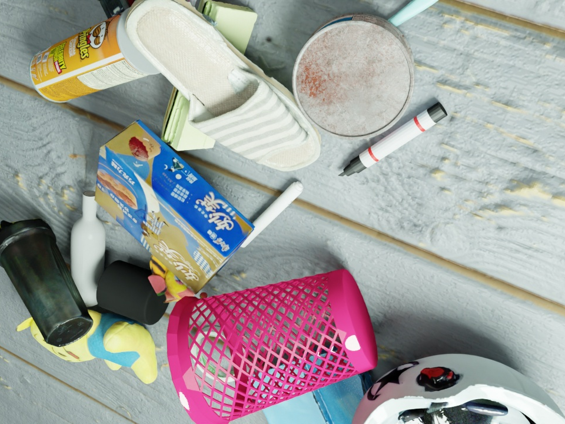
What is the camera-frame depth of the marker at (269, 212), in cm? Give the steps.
Edges: (302, 184), (240, 246)
Real span across the view ≈ 11.9 cm
Apparent span = sqrt((302 - 240)^2 + (246 - 184)^2) = 88 px
Focal length ≈ 540 px
Distance from the camera = focal length * real span / apparent span = 540 * 11.9 / 88 = 73.0 cm
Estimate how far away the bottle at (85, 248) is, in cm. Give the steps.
Edges: (87, 190), (87, 306)
Real span across the view ≈ 18.4 cm
Apparent span = 306 - 190 = 116 px
Distance from the camera = focal length * real span / apparent span = 540 * 18.4 / 116 = 85.7 cm
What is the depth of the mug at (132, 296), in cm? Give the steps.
Edges: (99, 279), (167, 305)
Real span across the view ≈ 11.6 cm
Apparent span = sqrt((167 - 99)^2 + (305 - 279)^2) = 73 px
Distance from the camera = focal length * real span / apparent span = 540 * 11.6 / 73 = 85.8 cm
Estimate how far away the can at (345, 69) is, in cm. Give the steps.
Edges: (352, 14), (352, 138)
Real span across the view ≈ 13.6 cm
Apparent span = 138 - 14 = 124 px
Distance from the camera = focal length * real span / apparent span = 540 * 13.6 / 124 = 59.2 cm
